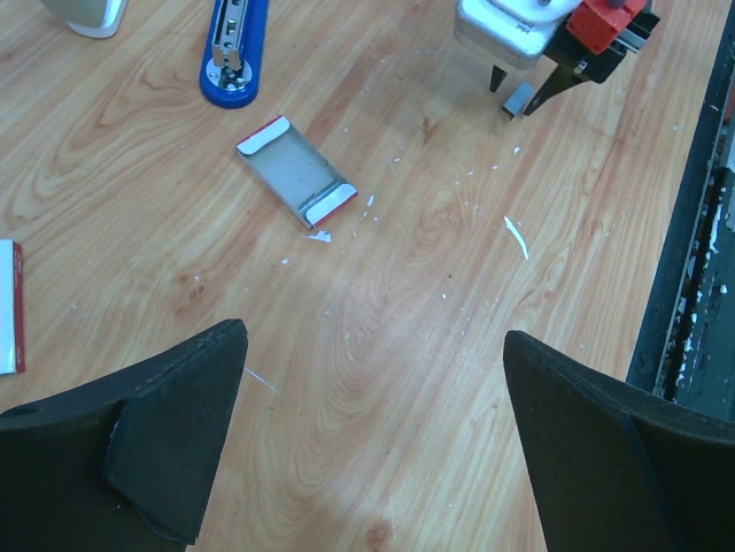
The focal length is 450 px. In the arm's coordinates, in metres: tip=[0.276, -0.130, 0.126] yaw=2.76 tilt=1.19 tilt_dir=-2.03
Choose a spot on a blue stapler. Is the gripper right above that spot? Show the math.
Blue stapler: pixel (233, 52)
Spot straight below the gripper: (333, 373)
Offset right in the image ≈ -0.074 m
Offset up in the image ≈ 0.182 m
Image right, in the arm's axes = (cos(yaw), sin(yaw)) = (cos(2.76), sin(2.76)) = (-0.928, 0.372)
Image up, in the arm's axes = (-sin(yaw), cos(yaw)) = (-0.372, -0.928)
Move = offset right * image right + offset up * image up = -0.074 * (-0.928, 0.372) + 0.182 * (-0.372, -0.928) = (0.001, -0.196) m
Goal = tip + move = (0.276, -0.130) + (0.001, -0.196) = (0.277, -0.326) m
Distance to move = sqrt(0.001^2 + (-0.196)^2) = 0.196 m
Lined up (within 0.02 m)? 0.196 >= 0.02, so no
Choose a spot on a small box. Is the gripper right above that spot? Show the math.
Small box: pixel (12, 255)
Spot straight below the gripper: (333, 373)
Offset right in the image ≈ -0.171 m
Offset up in the image ≈ 0.049 m
Image right, in the arm's axes = (cos(yaw), sin(yaw)) = (cos(2.76), sin(2.76)) = (-0.928, 0.372)
Image up, in the arm's axes = (-sin(yaw), cos(yaw)) = (-0.372, -0.928)
Move = offset right * image right + offset up * image up = -0.171 * (-0.928, 0.372) + 0.049 * (-0.372, -0.928) = (0.140, -0.109) m
Goal = tip + move = (0.276, -0.130) + (0.140, -0.109) = (0.416, -0.239) m
Distance to move = sqrt(0.140^2 + (-0.109)^2) = 0.177 m
Lined up (within 0.02 m)? 0.177 >= 0.02, so no
